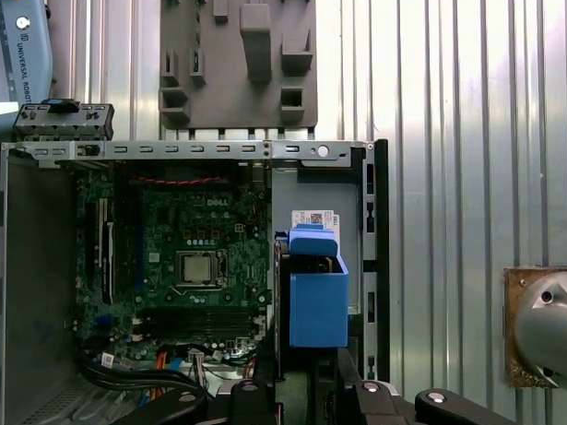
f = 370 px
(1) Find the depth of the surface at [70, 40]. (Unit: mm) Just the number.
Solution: 484
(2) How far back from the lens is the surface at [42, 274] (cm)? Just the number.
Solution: 38.0
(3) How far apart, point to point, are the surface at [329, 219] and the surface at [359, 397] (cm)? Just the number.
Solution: 22.9
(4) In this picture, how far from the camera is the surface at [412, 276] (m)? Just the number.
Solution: 0.489
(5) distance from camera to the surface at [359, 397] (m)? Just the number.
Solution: 0.104
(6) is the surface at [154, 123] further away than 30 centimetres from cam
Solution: Yes.
